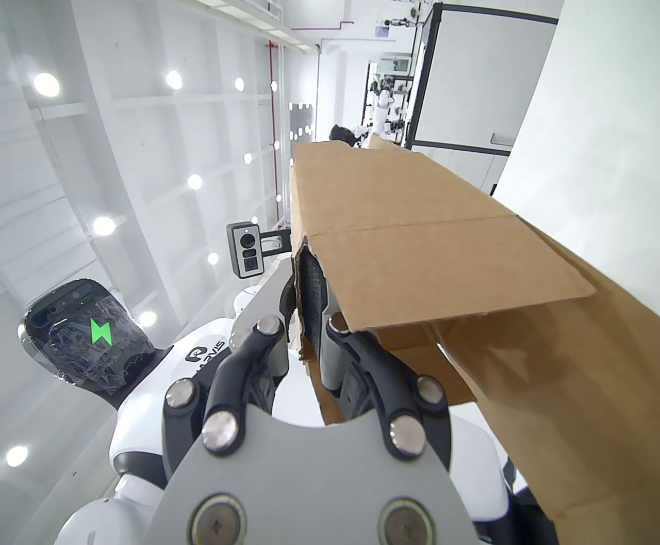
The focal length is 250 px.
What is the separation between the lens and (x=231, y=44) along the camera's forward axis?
15.329 feet

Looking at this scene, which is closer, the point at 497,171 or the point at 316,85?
the point at 497,171

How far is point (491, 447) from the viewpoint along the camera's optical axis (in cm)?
40.9

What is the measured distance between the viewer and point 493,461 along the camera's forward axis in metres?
0.393

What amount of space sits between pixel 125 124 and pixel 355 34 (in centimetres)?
457.5

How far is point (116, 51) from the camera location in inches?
135.78

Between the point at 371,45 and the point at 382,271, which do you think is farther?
the point at 371,45

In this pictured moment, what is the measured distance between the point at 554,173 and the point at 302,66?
6.650 m

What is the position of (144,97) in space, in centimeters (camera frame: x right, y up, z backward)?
(-286.9, 280.4, -386.7)

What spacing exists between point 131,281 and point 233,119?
3.681 metres

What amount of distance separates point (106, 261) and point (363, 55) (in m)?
6.050

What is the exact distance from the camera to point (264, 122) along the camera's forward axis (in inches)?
222.03

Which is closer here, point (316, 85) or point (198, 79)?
point (198, 79)

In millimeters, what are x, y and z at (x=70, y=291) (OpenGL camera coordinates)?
(-462, -45, -442)

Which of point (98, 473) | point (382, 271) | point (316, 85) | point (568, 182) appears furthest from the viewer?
point (316, 85)

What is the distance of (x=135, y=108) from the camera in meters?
3.763

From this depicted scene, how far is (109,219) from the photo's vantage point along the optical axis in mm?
3738

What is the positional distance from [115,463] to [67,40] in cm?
539.5

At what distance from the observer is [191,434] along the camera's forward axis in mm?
62

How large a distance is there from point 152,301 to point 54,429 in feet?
6.965

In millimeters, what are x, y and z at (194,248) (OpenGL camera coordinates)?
(-2380, 353, -4696)

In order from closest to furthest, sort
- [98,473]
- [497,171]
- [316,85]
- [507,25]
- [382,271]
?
[382,271] → [507,25] → [497,171] → [98,473] → [316,85]

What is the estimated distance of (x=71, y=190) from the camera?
10.919ft
